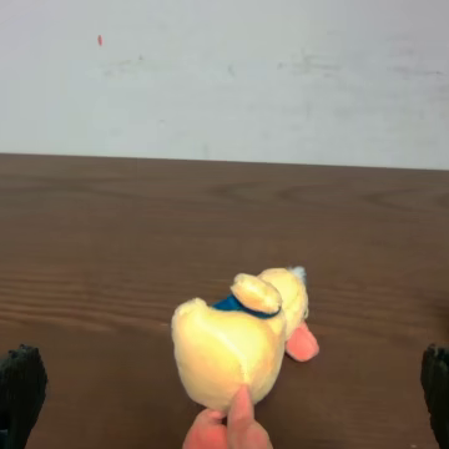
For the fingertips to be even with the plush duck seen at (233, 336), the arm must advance 11.3 cm.
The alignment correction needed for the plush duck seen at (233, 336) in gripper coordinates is 0.2 cm to the right and 9.0 cm down.
